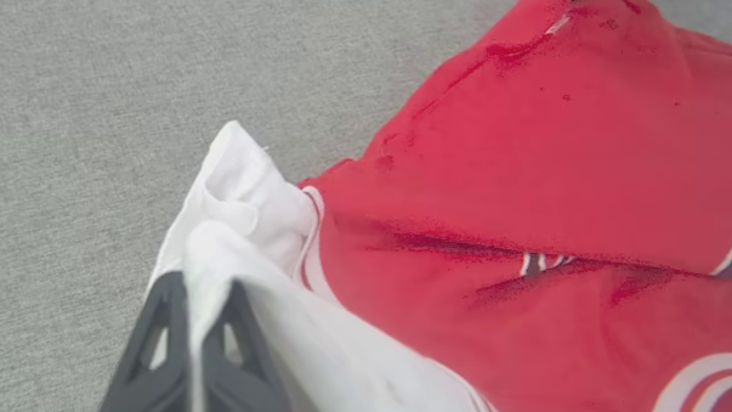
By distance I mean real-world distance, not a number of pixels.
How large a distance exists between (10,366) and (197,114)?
13.7cm

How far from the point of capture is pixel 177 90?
0.273m

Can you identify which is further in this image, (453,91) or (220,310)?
(453,91)

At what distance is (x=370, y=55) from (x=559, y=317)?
0.525 ft

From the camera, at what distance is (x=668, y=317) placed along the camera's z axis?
26.0 centimetres

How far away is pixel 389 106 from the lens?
0.298 meters

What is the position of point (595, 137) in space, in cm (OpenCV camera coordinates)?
(10.3, -3.1, 30.6)

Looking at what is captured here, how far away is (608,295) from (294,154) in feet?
0.450

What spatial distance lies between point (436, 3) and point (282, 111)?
0.137 metres

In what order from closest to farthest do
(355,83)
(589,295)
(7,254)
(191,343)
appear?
(191,343) → (7,254) → (589,295) → (355,83)

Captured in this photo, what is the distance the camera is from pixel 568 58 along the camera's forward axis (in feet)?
1.122

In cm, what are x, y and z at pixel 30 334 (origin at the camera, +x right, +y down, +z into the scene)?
(-11.4, 4.4, 18.4)

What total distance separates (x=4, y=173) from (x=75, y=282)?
6.2 centimetres

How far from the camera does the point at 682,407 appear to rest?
23.7 cm

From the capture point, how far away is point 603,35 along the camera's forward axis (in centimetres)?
35.6

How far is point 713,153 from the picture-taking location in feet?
1.021

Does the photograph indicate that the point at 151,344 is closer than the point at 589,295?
Yes

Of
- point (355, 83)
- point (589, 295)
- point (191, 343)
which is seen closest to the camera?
point (191, 343)

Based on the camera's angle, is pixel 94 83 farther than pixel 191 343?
Yes

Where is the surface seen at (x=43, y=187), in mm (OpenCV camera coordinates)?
(-129, -8, 221)

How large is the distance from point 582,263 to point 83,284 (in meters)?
0.195

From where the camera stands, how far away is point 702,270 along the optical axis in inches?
10.62

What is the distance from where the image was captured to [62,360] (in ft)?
0.600
